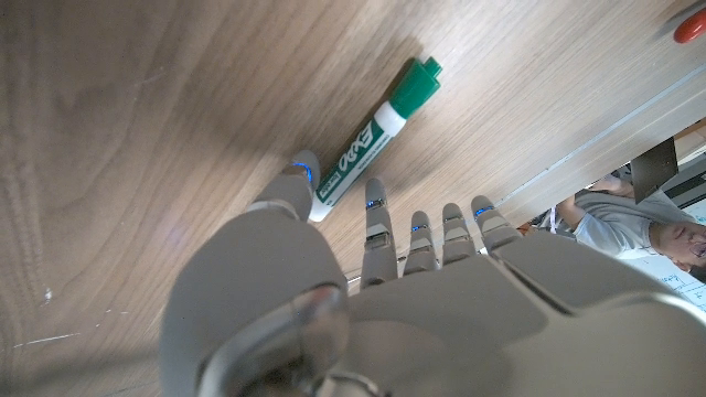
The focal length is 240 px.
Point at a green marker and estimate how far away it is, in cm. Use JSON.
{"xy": [370, 139], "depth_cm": 14.2}
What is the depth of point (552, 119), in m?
0.232
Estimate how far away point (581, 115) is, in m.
0.247
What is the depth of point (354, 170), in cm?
15.4
